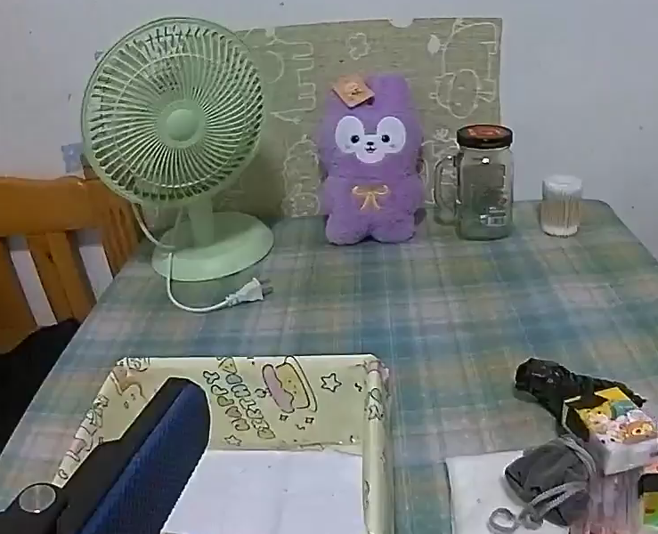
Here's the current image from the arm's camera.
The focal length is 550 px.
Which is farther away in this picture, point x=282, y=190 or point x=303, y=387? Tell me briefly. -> Point x=282, y=190.
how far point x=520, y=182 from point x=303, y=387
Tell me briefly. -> roughly 0.550 m
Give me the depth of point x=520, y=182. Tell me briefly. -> Roughly 0.784 m from the viewpoint.
